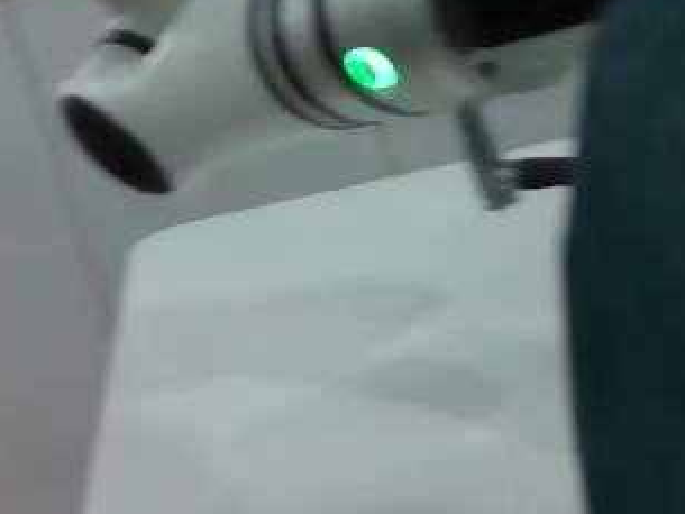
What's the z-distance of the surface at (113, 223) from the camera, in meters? Its depth is about 1.729m.
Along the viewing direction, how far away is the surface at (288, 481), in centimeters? Estimated at 46.8cm.
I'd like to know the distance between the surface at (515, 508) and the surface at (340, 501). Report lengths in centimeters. 5.9cm or so.
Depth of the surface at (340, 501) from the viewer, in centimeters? Roughly 44.9cm from the viewpoint.
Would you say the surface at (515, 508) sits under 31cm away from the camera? no
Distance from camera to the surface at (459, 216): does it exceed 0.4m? yes
